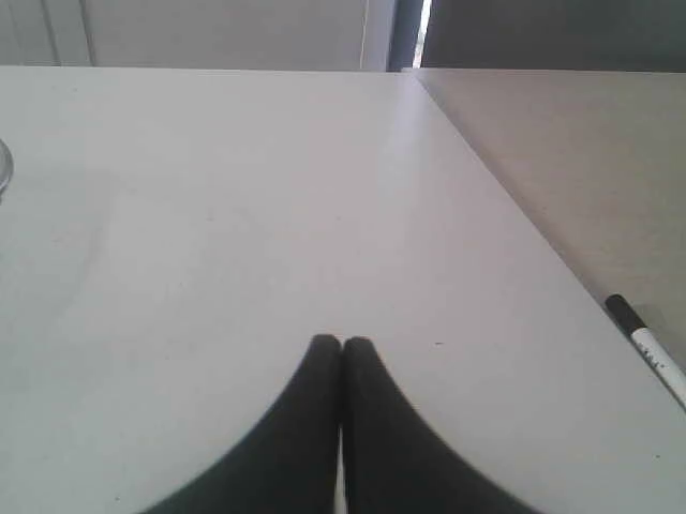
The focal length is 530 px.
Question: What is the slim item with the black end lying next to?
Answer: It is lying next to the right-hand edge of the big white surface.

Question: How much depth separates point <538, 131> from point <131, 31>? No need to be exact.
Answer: Compared with point <538, 131>, point <131, 31> is farther from the lens by 364 mm.

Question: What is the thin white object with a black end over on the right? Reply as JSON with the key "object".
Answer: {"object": "marker pen"}

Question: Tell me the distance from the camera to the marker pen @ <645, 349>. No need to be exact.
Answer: The depth of the marker pen @ <645, 349> is 331 mm.

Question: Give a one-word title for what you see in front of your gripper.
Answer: Tabletop

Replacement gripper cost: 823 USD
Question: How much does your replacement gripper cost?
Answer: 823 USD

